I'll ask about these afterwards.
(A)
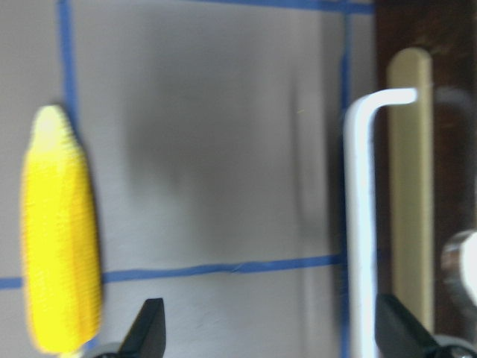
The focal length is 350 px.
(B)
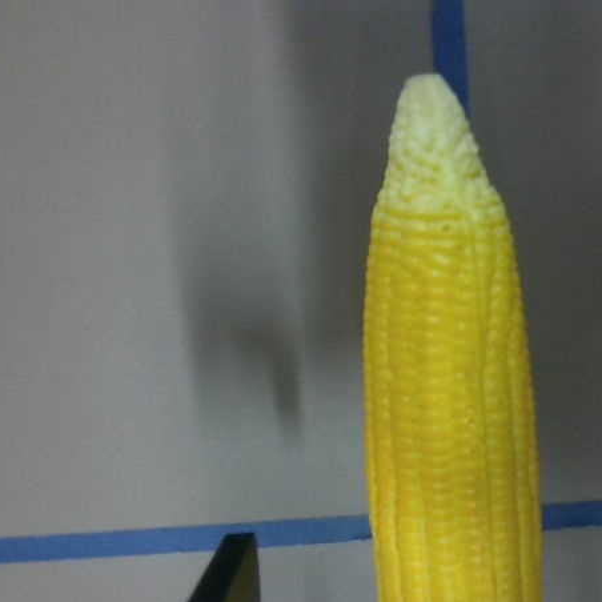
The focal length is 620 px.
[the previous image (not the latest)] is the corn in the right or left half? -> left
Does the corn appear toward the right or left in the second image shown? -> right
